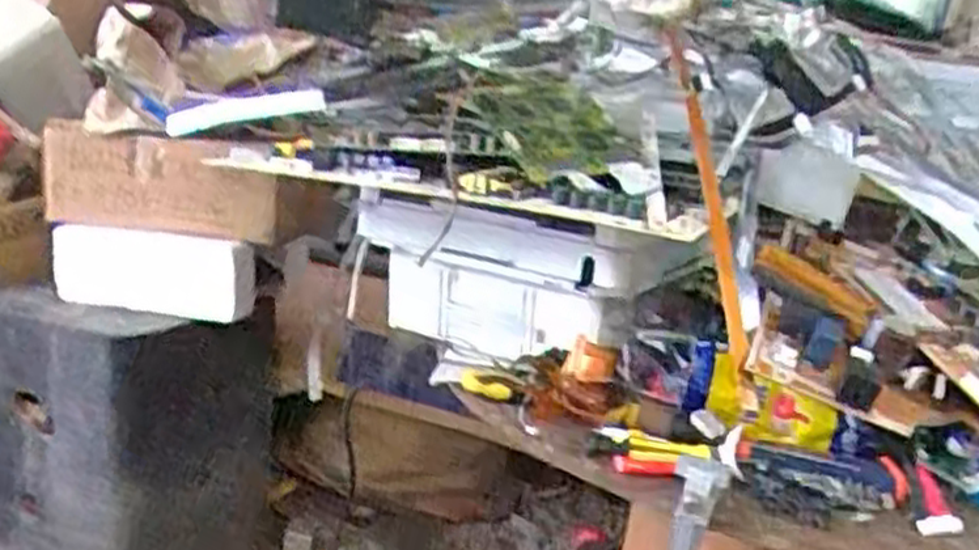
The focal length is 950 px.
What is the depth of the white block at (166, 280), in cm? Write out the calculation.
Edges: (51, 258), (255, 286)
Real span ≈ 26.2 cm
Span in pixels = √((255 − 51)² + (286 − 258)²) = 206 px
Distance from the camera = focal length × real span ÷ span in pixels = 950 × 26.2 ÷ 206 = 120.8 cm
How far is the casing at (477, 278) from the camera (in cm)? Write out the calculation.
Edges: (357, 231), (627, 303)
Real span ≈ 26.0 cm
Span in pixels = √((627 − 357)² + (303 − 231)²) = 279 px
Distance from the camera = focal length × real span ÷ span in pixels = 950 × 26.0 ÷ 279 = 88.5 cm
